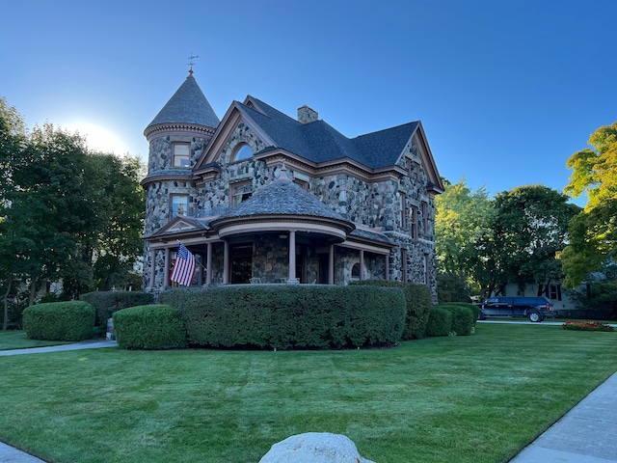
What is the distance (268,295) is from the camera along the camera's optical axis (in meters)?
12.6

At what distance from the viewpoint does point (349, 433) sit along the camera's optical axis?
193 inches

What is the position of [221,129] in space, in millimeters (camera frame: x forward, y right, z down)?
(23031, -4440, -5176)

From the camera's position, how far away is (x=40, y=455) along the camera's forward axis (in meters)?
4.52

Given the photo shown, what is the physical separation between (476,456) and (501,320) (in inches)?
1202

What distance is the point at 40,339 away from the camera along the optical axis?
674 inches

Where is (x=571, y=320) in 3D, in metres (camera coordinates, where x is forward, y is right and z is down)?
(32.34, 18.77, 6.37)

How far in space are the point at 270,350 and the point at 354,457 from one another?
1013 cm

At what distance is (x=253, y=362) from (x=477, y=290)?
42.1 m

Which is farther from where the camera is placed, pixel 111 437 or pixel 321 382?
pixel 321 382

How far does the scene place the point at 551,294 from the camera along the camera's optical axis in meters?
41.6

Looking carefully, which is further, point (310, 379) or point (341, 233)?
point (341, 233)

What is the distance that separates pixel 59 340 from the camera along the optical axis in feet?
54.4

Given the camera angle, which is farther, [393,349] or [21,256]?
[21,256]

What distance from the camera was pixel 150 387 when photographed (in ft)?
24.6

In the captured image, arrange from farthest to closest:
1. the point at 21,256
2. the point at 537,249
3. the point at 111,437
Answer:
1. the point at 537,249
2. the point at 21,256
3. the point at 111,437

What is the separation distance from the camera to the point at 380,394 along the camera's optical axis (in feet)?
22.3

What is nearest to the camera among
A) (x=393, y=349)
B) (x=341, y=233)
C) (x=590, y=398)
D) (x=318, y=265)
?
(x=590, y=398)

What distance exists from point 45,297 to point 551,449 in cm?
3098

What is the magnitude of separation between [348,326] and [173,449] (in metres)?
8.75

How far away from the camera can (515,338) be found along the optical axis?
54.8 ft

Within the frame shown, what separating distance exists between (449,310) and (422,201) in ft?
34.4

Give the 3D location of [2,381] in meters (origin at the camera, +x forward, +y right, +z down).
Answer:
(8.34, -5.64, 2.76)
